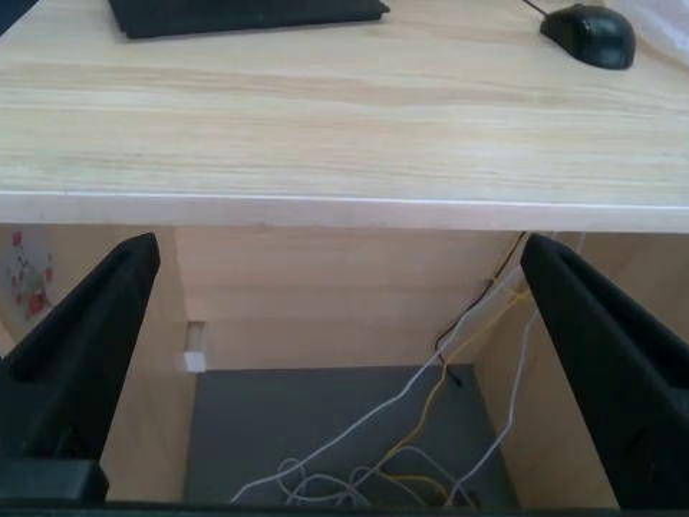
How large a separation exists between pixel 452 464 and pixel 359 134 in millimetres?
1028

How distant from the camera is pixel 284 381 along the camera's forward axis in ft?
3.822

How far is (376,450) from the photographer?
1.095 metres

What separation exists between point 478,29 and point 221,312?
0.761 metres

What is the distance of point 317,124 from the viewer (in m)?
0.277

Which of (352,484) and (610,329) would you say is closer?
(610,329)

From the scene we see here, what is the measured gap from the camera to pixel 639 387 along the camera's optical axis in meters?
0.089

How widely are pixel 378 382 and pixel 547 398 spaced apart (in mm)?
398

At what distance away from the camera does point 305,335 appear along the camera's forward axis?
1106 mm

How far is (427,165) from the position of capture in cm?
25.9

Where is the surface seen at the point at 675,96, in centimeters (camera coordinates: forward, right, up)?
(37.2, 24.6, 12.1)

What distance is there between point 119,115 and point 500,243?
32.87 inches

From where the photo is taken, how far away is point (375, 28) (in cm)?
40.6

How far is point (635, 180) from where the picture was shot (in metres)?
0.280

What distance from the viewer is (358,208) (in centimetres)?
23.0

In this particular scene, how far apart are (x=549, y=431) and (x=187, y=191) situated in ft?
3.206

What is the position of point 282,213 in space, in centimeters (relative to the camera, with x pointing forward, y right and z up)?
(22.3, -3.1, 2.1)

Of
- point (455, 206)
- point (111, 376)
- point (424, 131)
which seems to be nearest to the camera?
point (111, 376)

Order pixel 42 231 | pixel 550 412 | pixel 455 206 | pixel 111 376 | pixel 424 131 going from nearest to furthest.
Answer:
pixel 111 376, pixel 455 206, pixel 424 131, pixel 42 231, pixel 550 412

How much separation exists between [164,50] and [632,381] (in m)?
0.343

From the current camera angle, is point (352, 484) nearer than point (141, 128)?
No

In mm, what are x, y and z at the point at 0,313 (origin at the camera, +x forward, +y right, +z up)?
(285, -223, -36)
